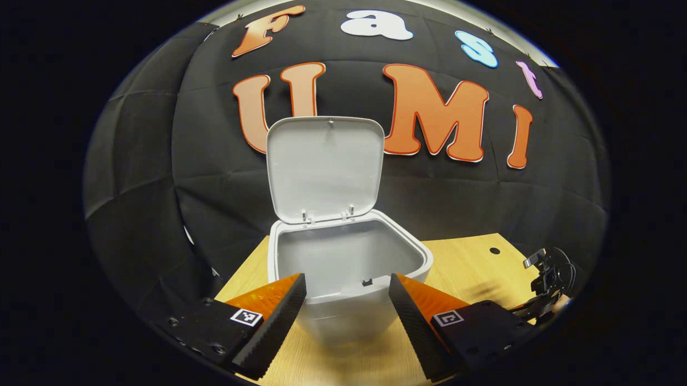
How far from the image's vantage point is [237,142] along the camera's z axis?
50.8cm

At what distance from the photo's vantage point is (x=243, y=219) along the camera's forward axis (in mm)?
659

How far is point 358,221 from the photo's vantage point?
1.166 ft

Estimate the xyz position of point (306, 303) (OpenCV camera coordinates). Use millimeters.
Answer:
(-40, 131, 147)

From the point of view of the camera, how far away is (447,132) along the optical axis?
0.426 metres

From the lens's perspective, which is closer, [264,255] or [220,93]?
[220,93]

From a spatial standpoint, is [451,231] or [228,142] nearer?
[228,142]

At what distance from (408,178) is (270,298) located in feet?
1.694

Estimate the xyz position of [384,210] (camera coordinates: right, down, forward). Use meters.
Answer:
(0.141, 0.069, 0.597)

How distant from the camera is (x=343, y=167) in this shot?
0.308 metres

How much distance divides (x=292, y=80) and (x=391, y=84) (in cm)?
27.3

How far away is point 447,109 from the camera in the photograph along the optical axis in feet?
1.276

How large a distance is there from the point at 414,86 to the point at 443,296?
0.519m

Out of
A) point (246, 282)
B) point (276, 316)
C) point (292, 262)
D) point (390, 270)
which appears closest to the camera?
point (276, 316)

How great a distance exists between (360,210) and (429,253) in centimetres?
18.1

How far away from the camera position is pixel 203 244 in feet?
1.972

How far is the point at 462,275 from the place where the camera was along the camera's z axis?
0.450 meters

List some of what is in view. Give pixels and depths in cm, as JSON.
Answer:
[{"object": "white desktop bin", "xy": [346, 302], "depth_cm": 15.9}]
